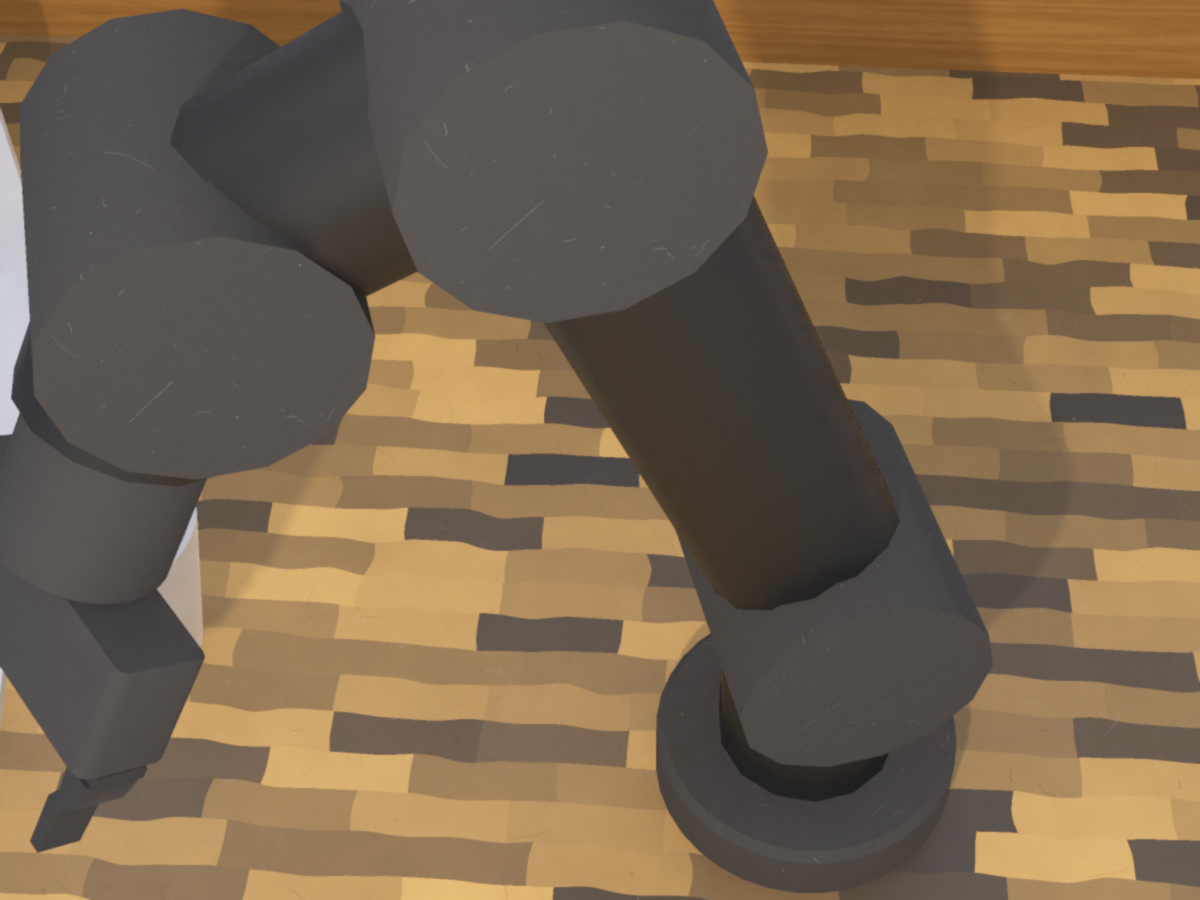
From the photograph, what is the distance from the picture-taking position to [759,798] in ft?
2.764

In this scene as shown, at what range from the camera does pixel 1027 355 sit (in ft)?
3.496

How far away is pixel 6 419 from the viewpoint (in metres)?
1.037

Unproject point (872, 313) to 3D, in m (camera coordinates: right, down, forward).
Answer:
(0.156, -0.078, 1.089)

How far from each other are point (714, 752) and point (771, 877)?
2.38 inches

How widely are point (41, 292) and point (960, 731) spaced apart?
1.676 ft

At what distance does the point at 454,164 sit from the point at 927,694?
1.167 ft

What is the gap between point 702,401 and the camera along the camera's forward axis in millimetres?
621

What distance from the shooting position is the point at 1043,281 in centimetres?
110.4

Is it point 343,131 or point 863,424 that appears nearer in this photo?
point 343,131

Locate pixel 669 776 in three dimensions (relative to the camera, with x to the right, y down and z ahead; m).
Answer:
(0.031, 0.147, 0.854)

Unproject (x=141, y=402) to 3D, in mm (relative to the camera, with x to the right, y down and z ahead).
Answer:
(-143, -15, 591)

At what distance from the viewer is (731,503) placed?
66.9 cm

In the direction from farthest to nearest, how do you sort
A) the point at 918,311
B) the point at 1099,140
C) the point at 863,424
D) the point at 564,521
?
the point at 1099,140 → the point at 918,311 → the point at 564,521 → the point at 863,424

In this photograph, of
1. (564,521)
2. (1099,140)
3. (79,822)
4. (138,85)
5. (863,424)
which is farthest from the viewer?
(1099,140)

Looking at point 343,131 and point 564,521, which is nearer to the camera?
point 343,131

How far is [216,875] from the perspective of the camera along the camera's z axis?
0.861 m

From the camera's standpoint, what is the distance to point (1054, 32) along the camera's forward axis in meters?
1.206

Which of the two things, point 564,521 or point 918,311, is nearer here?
point 564,521

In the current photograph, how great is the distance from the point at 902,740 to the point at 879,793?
0.222ft

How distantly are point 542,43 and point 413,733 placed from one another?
19.58 inches

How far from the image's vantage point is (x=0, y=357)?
42.03 inches

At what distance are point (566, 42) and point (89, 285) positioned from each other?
166 millimetres
